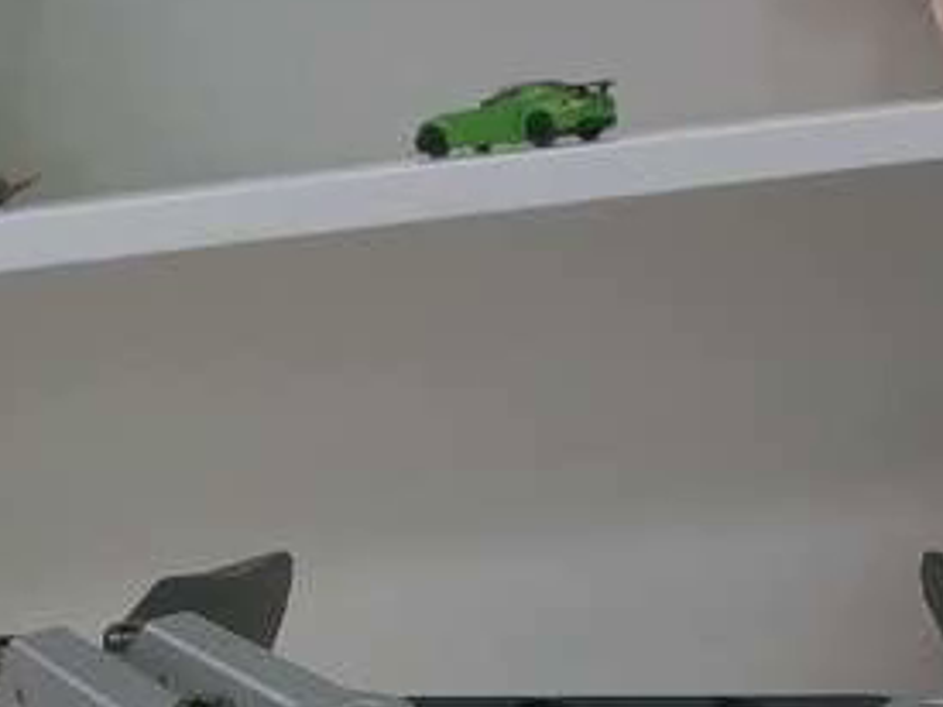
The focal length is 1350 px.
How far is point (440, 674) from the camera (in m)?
0.717
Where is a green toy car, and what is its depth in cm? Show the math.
Location: (519, 114)
Opposite edges: (420, 129), (614, 105)
Span in the image = √((614 - 420)² + (129 - 105)²) = 195 px
True span ≈ 7.7 cm
Distance from the camera = focal length × true span / span in the image = 1350 × 7.7 / 195 = 53.3 cm
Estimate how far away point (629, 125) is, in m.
0.688
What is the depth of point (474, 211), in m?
0.452
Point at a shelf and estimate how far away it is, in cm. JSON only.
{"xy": [471, 193], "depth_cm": 45.0}
